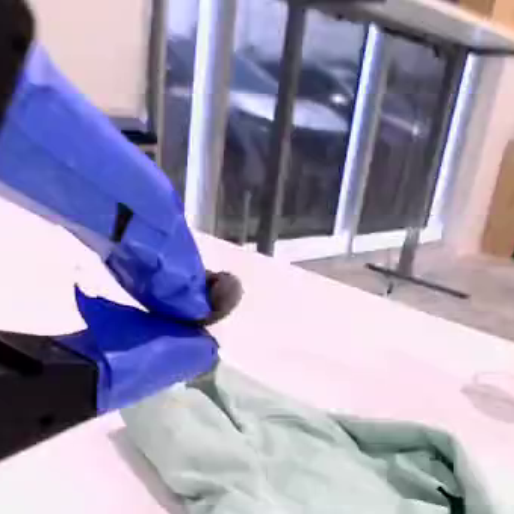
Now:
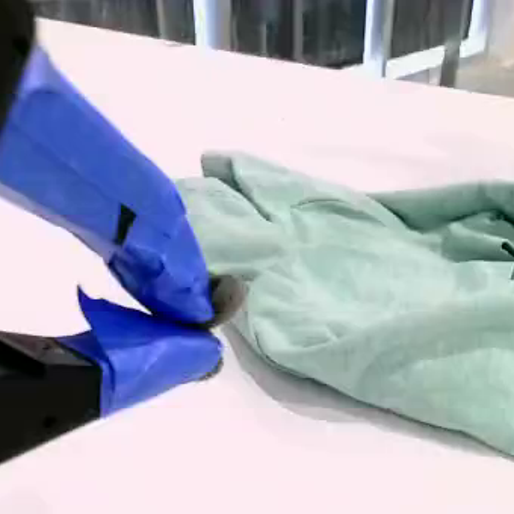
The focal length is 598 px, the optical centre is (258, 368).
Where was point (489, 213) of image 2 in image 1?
[428, 452]
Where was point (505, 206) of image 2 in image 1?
[443, 449]
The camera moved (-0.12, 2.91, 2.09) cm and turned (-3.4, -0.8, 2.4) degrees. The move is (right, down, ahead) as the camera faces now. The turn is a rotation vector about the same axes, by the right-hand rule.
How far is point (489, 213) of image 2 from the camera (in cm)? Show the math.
In image 1: (428, 452)
Lens distortion: small
With the camera's turn undone = (428, 452) rotated by (3.4, 0.8, -2.4) degrees = (439, 409)
Disparity in y = 409 - 213 = 196 px
Pixels from centre = 409 - 368 = 41 px
Depth = (focal length * move down - pixels from centre * move ahead) / disparity = (598 * 2.91 - 41 * 2.09) / 196 = (1740.18 - 85.69) / 196 = 1654.49 / 196 = 8.4 cm
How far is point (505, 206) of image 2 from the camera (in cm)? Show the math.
In image 1: (443, 449)
Lens distortion: small
With the camera's turn undone = (443, 449) rotated by (3.4, 0.8, -2.4) degrees = (454, 405)
Disparity in y = 405 - 206 = 199 px
Pixels from centre = 405 - 368 = 37 px
Depth = (focal length * move down - pixels from centre * move ahead) / disparity = (598 * 2.91 - 37 * 2.09) / 199 = (1740.18 - 77.33) / 199 = 1662.85 / 199 = 8.4 cm
